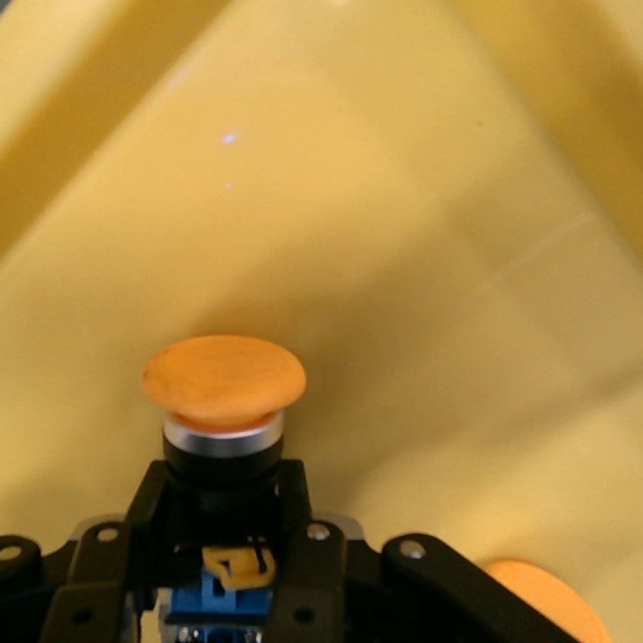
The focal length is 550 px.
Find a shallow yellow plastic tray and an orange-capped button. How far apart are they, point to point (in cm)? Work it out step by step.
Shallow yellow plastic tray: pixel (417, 177), depth: about 13.5 cm
Orange-capped button: pixel (223, 383), depth: about 12.4 cm
Offset in the image plane: about 6.9 cm
Depth offset = 13.5 - 12.4 = 1.1 cm
Distance = sqrt(offset in the image plane^2 + depth offset^2) = sqrt(6.9^2 + 1.1^2) = 7.0 cm
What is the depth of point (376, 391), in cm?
15.5
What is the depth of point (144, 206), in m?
0.14
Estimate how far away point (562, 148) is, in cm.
13.4
